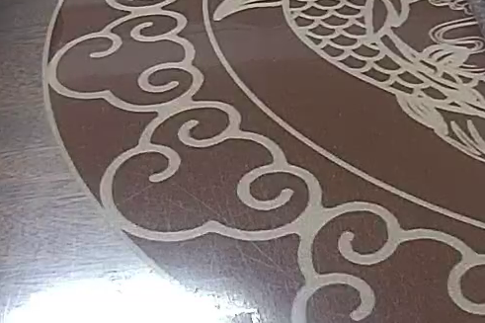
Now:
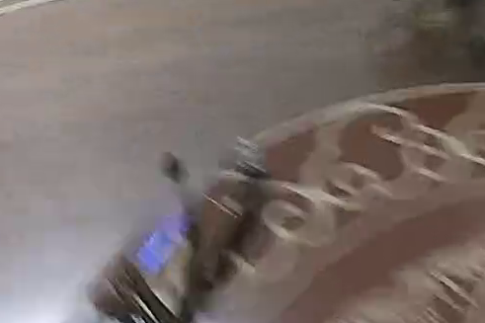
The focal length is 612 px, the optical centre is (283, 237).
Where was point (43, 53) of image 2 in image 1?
out of view
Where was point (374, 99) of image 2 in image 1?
out of view
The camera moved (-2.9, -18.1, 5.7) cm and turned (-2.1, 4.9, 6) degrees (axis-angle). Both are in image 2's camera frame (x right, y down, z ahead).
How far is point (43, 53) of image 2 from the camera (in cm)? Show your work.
Same point in image 1: out of view, so can't triangulate
Depth by eye: about 26.0 cm
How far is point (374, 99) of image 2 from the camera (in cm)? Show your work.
Same point in image 1: out of view, so can't triangulate
Depth by eye: about 24.1 cm
